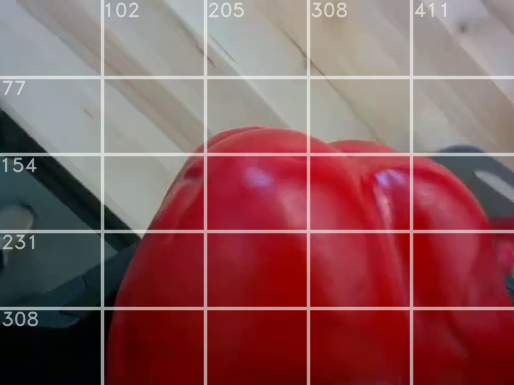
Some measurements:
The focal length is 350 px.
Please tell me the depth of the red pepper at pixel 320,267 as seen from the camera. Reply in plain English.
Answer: The distance between the lens and the red pepper at pixel 320,267 is 58 mm.
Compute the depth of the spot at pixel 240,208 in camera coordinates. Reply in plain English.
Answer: Looking through the camera, the spot at pixel 240,208 is about 60 mm away.
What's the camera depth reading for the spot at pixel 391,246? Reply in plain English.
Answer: Along the camera's viewing axis, the spot at pixel 391,246 is 64 mm out.
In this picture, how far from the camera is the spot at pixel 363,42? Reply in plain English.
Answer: The picture puts the spot at pixel 363,42 at a depth of 263 mm.
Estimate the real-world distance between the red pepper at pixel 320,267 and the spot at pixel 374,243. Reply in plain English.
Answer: Between the red pepper at pixel 320,267 and the spot at pixel 374,243, the distance is 11 mm.
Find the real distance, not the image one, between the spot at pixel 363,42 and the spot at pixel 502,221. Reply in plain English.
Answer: The spot at pixel 363,42 and the spot at pixel 502,221 are 159 mm apart.
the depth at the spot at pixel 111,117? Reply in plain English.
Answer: The estimated depth of the spot at pixel 111,117 from the camera is 266 mm.
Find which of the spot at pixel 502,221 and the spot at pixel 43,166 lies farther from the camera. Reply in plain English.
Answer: Comparing the spot at pixel 502,221 with the spot at pixel 43,166, the object at greater depth is the spot at pixel 43,166.
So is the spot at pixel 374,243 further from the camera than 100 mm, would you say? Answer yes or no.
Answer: no
